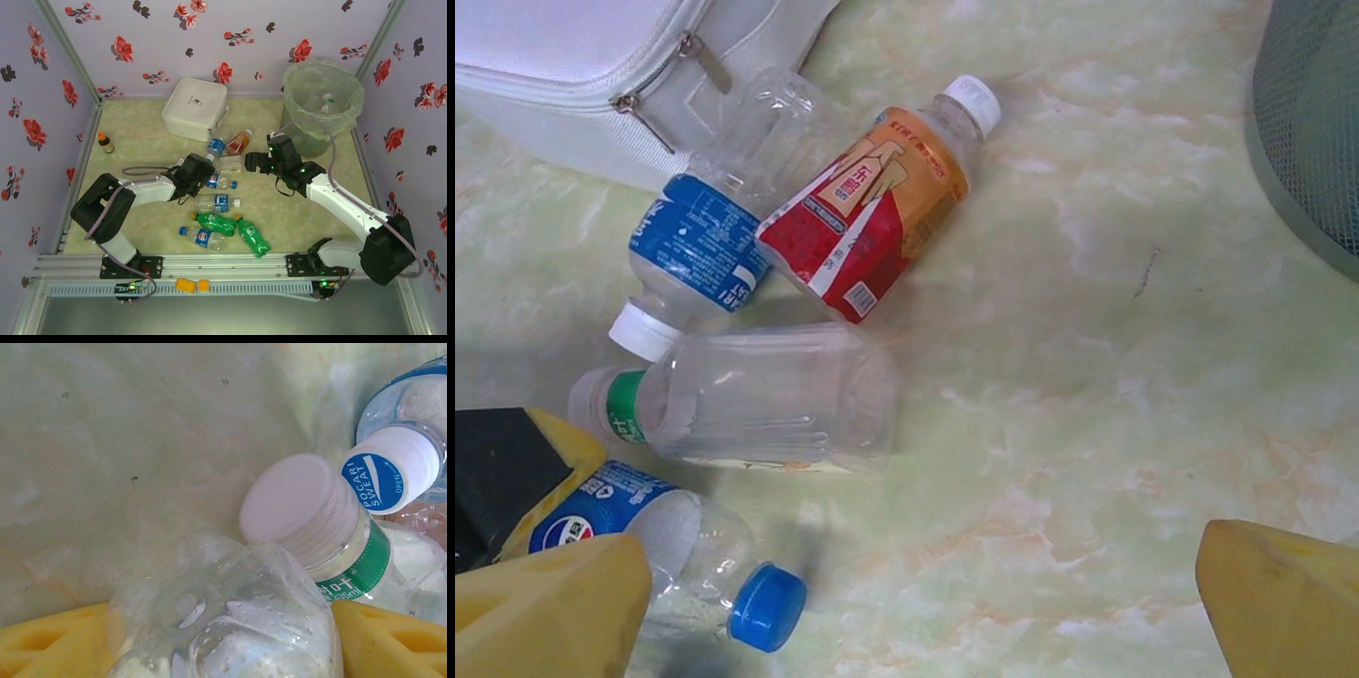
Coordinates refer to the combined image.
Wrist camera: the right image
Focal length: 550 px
how should u move the fingers to reach the red-labelled bottle seen at 867,212 (side, height, depth)
In cm, please.
2.1 to the left, 2.1 up, 17.4 forward
